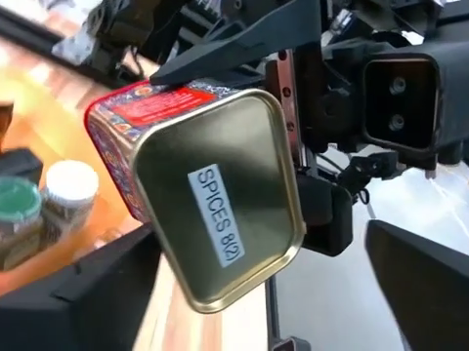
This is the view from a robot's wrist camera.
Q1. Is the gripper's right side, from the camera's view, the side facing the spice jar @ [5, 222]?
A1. no

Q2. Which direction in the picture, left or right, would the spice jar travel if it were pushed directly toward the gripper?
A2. right

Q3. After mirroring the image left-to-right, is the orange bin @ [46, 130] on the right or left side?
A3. right

